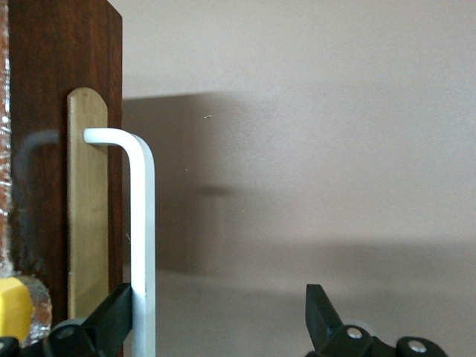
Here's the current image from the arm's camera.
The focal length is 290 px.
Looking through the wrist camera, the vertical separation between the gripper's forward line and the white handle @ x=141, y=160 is 75 mm up.
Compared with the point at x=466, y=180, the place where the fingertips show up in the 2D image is lower.
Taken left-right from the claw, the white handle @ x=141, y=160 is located 37 mm left.
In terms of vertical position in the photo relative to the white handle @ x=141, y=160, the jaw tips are further down.
